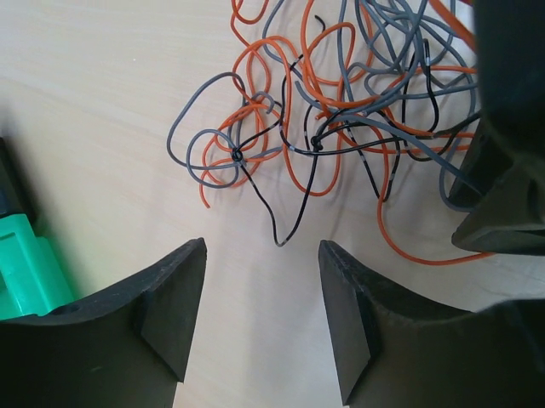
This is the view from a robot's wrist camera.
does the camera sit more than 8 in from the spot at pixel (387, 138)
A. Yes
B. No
B.
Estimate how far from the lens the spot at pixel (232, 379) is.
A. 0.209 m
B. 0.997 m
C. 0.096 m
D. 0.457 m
A.
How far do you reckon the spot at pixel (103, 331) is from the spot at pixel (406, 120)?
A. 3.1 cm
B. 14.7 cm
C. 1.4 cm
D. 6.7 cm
B.
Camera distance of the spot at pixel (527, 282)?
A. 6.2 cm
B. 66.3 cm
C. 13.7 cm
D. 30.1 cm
C.
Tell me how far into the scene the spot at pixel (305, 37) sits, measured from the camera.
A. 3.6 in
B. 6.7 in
B.
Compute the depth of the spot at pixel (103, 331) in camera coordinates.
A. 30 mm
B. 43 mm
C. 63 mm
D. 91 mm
C.
